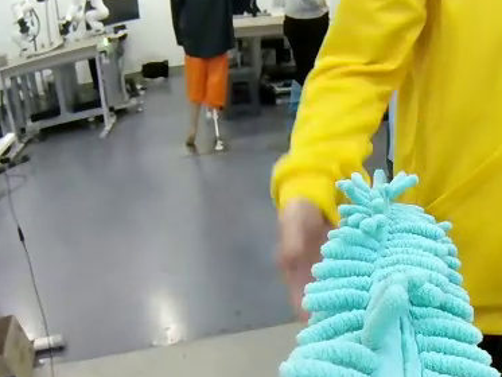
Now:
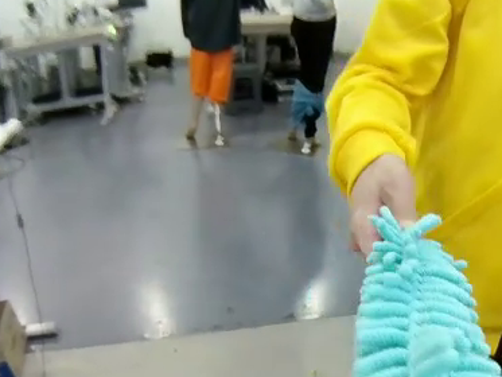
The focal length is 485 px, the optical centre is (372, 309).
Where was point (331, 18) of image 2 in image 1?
[324, 15]
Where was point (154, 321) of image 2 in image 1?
[162, 328]
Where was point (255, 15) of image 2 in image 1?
[247, 18]
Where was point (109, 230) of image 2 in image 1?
[113, 241]
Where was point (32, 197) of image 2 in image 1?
[35, 213]
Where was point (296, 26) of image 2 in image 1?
[289, 25]
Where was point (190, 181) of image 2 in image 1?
[192, 187]
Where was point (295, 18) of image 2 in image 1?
[287, 17]
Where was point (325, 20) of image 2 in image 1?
[317, 17]
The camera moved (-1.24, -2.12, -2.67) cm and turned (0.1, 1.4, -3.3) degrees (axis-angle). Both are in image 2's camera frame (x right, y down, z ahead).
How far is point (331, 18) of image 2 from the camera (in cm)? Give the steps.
Match in image 1: (324, 15)
Lens distortion: too large to triangulate
Estimated depth ≈ 281.8 cm
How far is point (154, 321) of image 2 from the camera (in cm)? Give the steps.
Match in image 1: (162, 328)
Lens distortion: too large to triangulate
Estimated depth ≈ 190.4 cm
